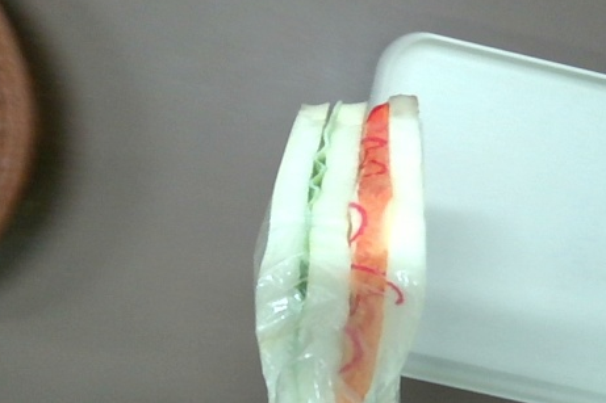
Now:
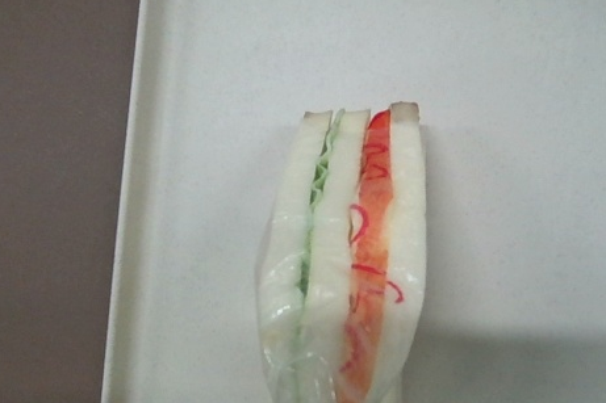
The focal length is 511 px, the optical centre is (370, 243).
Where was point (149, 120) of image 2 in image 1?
hidden
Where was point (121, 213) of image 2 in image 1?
hidden
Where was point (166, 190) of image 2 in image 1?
hidden
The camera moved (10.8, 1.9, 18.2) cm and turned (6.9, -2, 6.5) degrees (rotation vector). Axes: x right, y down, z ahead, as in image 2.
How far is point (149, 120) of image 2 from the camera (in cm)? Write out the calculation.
Same point in image 1: hidden, so can't triangulate
Estimated depth ≈ 21.8 cm
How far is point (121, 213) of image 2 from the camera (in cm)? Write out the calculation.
Same point in image 1: hidden, so can't triangulate
Estimated depth ≈ 21.4 cm
